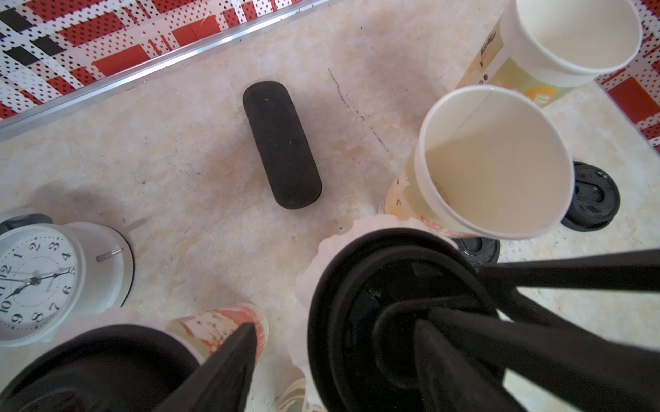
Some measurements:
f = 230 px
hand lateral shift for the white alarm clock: left 26.1cm
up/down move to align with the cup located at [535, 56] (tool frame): up 10.0cm
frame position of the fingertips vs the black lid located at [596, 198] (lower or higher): lower
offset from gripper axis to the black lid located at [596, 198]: right 33.7cm and down 4.0cm
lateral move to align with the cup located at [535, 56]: right 13.7cm
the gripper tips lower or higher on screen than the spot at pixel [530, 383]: higher
